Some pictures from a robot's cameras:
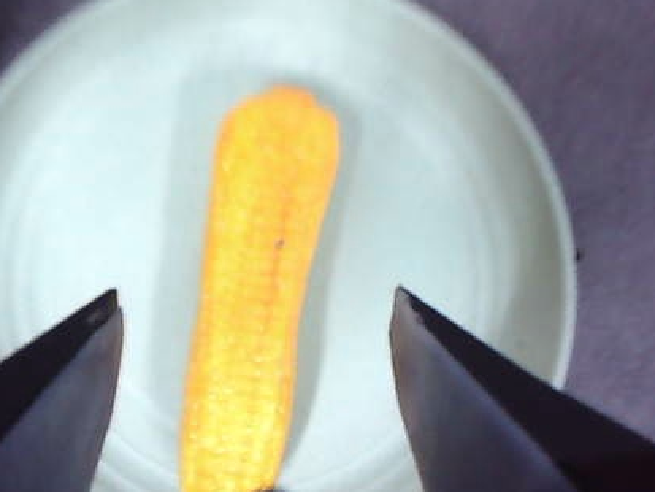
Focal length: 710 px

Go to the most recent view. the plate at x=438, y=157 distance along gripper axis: 0.116 m
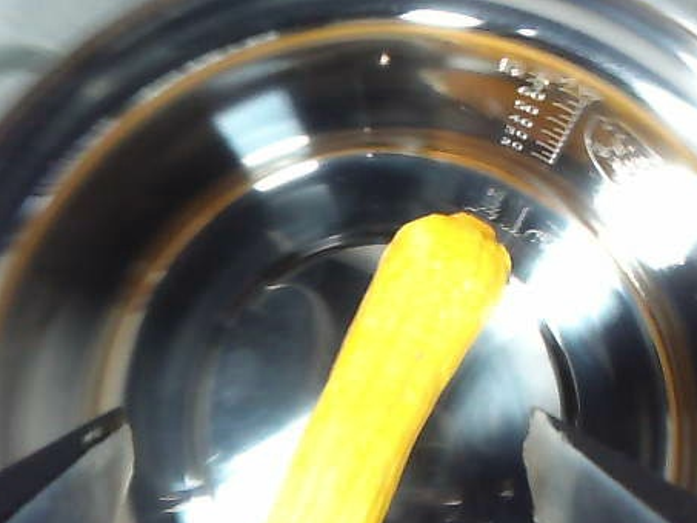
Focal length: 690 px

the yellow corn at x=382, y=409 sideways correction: Right by 0.016 m
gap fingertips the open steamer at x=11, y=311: 0.104 m
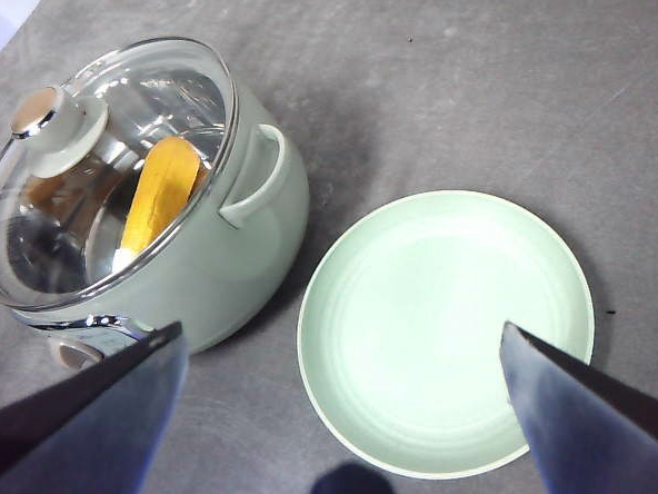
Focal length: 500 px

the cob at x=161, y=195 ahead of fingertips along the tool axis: 0.288 m
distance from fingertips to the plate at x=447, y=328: 0.236 m
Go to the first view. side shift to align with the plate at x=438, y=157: Right by 0.062 m
